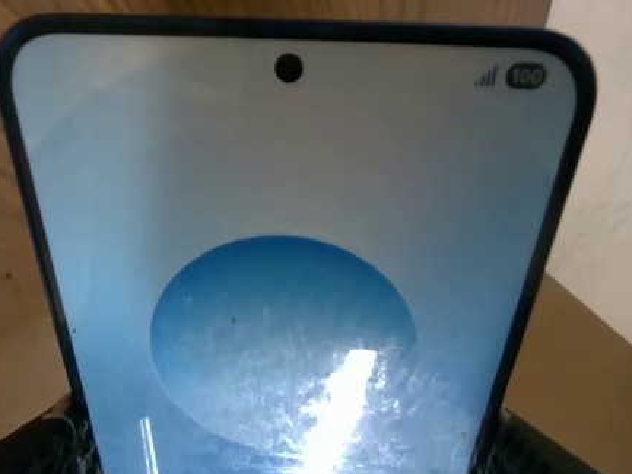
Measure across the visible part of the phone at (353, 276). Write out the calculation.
Actual size ≈ 7.7 cm
Opposite edges: (42, 267), (538, 282)
Apparent size = √((538 − 42)² + (282 − 267)²) = 496 px
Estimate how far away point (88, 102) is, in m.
0.062
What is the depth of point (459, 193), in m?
0.066
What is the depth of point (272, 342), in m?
0.078
